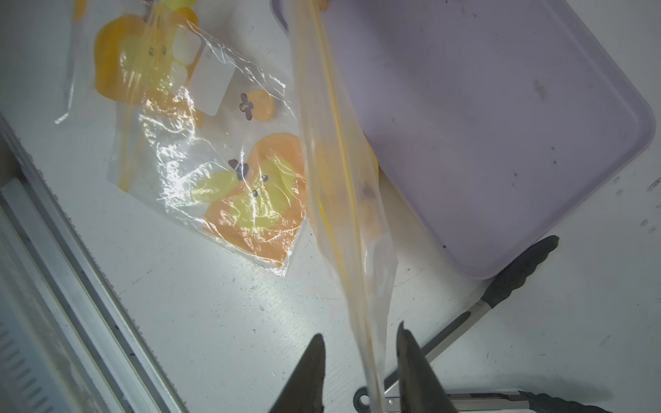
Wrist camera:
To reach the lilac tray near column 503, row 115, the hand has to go right.
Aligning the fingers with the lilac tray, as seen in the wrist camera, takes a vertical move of 61 millimetres up.
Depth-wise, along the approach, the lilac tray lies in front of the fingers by 222 millimetres.
